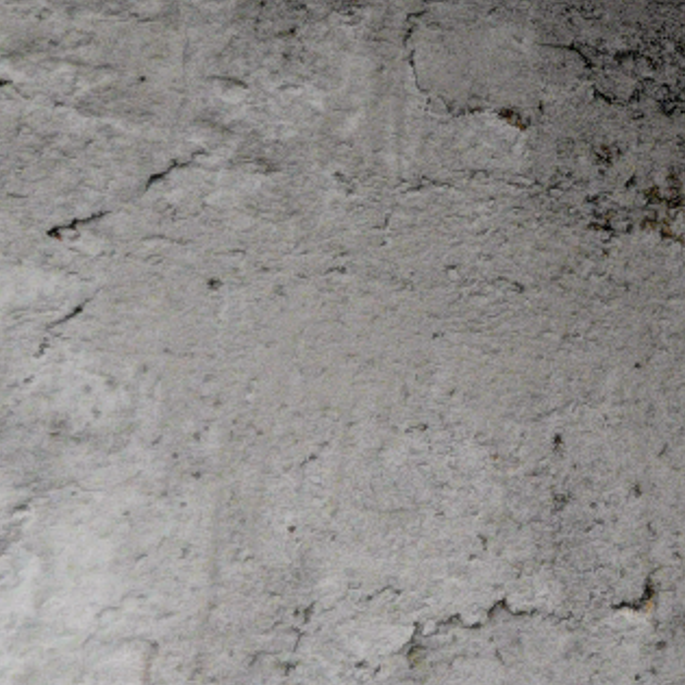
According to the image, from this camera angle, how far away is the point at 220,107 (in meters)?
3.07

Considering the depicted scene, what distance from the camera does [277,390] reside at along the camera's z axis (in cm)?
261

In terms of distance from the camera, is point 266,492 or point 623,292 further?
point 623,292

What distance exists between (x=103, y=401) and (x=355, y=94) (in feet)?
5.39

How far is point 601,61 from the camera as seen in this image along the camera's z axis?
3.46m

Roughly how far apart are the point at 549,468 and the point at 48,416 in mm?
1760

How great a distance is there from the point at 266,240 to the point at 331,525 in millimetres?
1123

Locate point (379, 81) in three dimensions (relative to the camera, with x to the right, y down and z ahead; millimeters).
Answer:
(196, -1084, 3229)

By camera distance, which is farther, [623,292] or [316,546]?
[623,292]

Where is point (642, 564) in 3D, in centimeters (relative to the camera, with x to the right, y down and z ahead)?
(117, 86, 246)

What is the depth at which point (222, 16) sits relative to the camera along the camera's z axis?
3.25 meters

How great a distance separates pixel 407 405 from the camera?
2634mm

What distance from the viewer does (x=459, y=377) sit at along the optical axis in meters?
2.70

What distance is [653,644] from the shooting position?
233 centimetres

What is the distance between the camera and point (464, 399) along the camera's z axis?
2.67 m

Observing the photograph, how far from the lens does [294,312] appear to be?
9.00 ft

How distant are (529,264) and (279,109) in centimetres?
119

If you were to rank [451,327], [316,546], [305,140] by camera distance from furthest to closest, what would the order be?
1. [305,140]
2. [451,327]
3. [316,546]

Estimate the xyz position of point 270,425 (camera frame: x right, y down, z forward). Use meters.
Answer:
(-0.24, 0.31, 2.55)

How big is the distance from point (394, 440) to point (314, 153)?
1232 millimetres

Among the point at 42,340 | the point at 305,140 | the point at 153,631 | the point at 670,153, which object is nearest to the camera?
the point at 153,631

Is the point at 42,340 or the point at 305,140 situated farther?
the point at 305,140

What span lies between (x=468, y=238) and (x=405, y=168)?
393 mm
